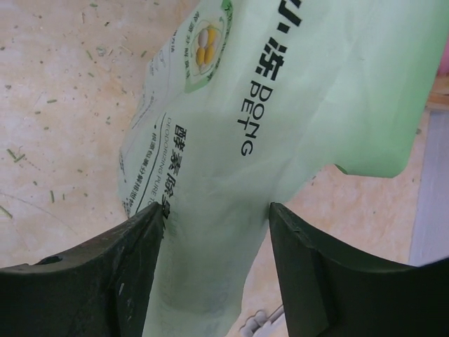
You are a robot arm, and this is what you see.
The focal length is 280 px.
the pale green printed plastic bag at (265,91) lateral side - Right.
